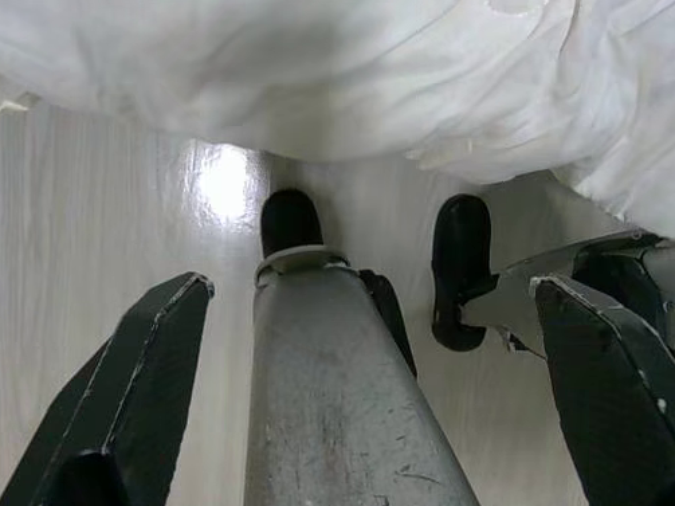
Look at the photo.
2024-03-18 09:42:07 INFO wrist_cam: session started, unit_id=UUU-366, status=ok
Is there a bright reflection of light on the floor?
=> Yes, a bright spot of light reflects off the floor.
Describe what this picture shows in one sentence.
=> Two dark gripper fingers reach in on either side of a scuffed grey bar above a pale, shiny floor, with rounded black pieces near the middle and crumpled white fabric across the top.
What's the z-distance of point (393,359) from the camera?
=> Its depth is about 20.2 centimeters.
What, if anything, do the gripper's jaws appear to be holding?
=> The jaws are open and don't appear to be holding anything.
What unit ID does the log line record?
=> The unit ID is UUU-366.
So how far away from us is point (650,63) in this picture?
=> Close to 21.7 centimeters.
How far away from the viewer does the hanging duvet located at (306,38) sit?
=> The camera is 19.1 centimeters from the hanging duvet located at (306,38).
